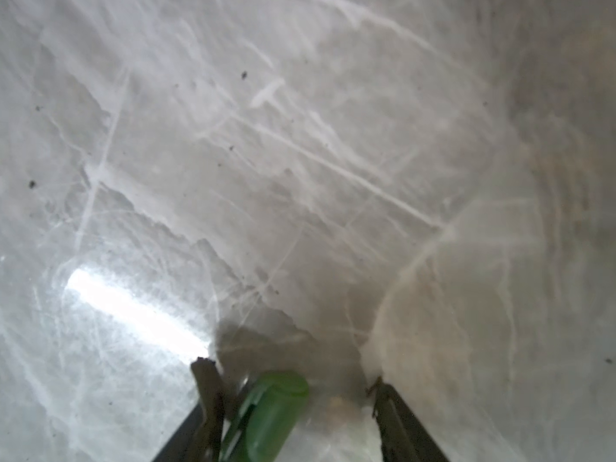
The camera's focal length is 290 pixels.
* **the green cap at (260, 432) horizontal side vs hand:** Left
